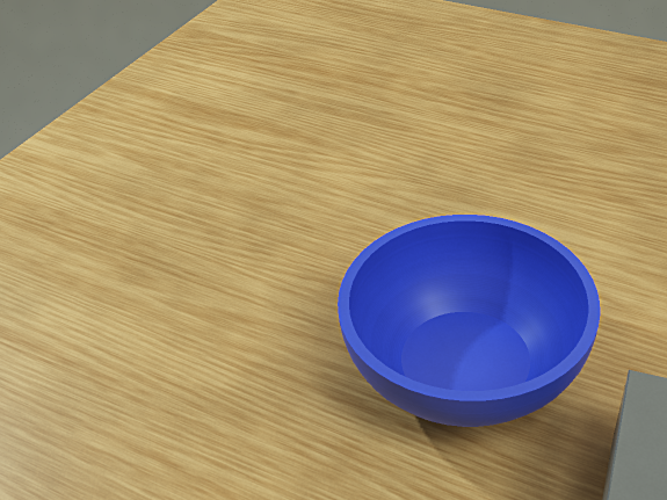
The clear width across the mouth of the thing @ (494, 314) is 9 cm.
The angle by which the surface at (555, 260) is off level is 85 degrees.
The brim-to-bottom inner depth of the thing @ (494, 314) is 3 cm.
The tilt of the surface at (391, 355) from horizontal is 39 degrees.
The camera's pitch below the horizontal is 42 degrees.
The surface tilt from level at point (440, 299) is 40 degrees.
